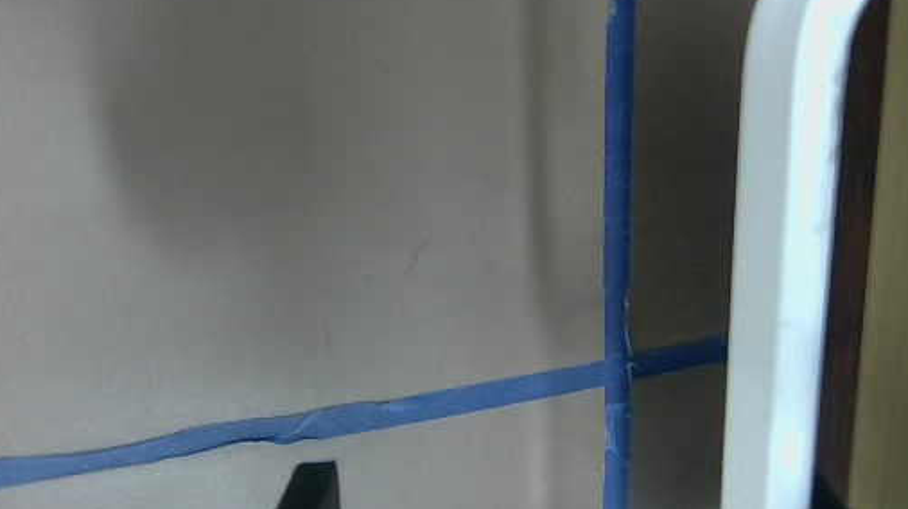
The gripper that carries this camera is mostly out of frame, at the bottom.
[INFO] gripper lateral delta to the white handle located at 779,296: 36 mm right
